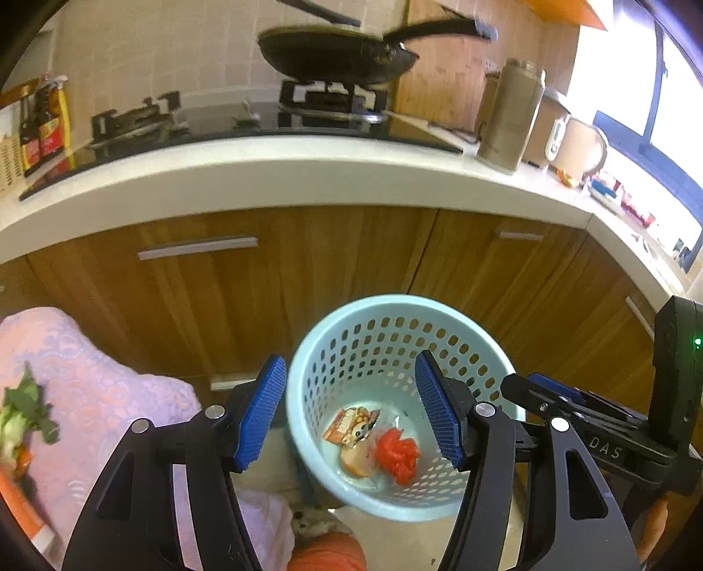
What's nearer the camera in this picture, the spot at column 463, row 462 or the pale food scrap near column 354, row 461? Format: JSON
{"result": "spot at column 463, row 462"}

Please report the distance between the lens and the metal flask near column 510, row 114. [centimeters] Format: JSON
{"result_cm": 27.6}

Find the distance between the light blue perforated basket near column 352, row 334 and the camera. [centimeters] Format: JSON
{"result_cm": 34.4}

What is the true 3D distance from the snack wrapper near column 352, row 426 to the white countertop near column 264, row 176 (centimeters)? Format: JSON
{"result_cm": 40.3}

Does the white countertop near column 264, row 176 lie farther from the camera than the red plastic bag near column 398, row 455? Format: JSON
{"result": false}

